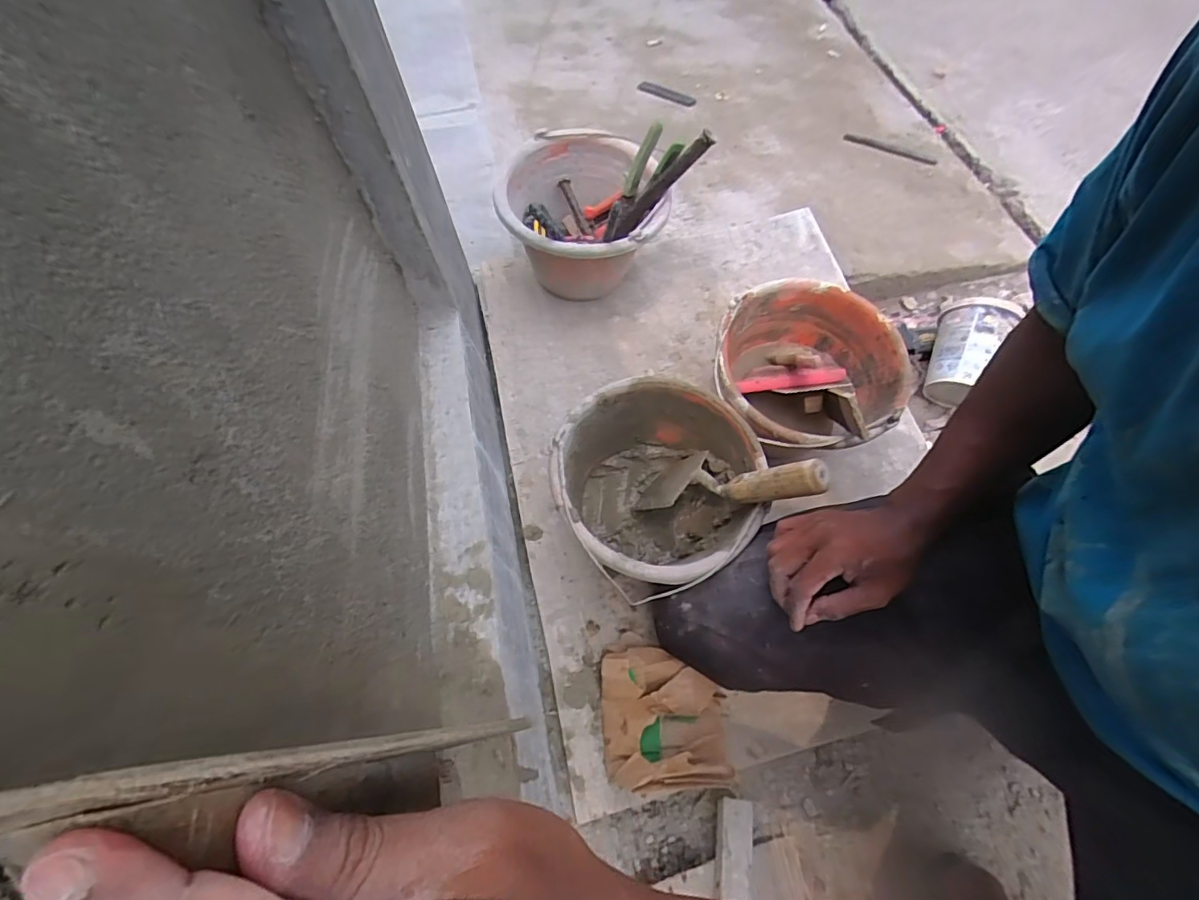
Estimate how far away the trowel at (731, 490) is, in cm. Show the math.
Opposite edges: (646, 487), (828, 474)
Actual size ~ 21.2 cm
Size in pixels = sqrt((828 - 646)**2 + (487 - 474)**2) = 182 px
Focal length ~ 520 px
Distance = focal length * actual size / size in pixels = 520 * 21.2 / 182 = 60.6 cm
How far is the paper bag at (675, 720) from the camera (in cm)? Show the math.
Opposite edges: (653, 646), (653, 795)
Actual size ~ 16.5 cm
Size in pixels = 795 - 646 = 149 px
Distance = focal length * actual size / size in pixels = 520 * 16.5 / 149 = 57.6 cm
